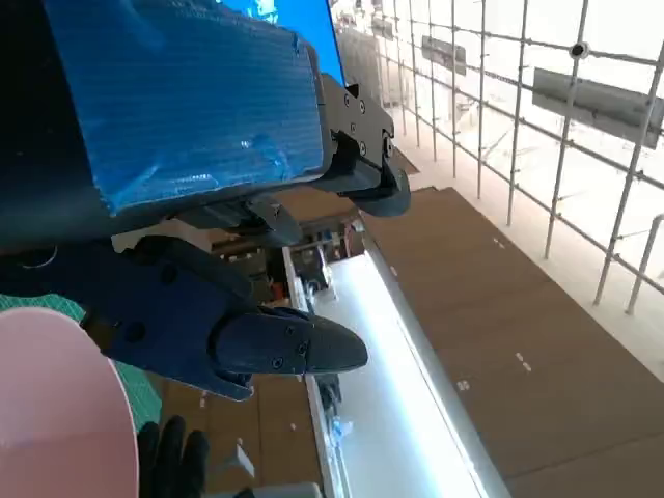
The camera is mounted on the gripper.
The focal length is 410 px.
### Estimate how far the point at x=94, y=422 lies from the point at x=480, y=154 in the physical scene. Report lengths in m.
4.16 m

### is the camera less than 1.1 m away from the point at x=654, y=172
no

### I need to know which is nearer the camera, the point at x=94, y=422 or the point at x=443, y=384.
the point at x=94, y=422

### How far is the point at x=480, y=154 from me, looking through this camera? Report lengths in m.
3.98 m

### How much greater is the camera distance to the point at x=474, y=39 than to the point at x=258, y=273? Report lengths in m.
0.54 m

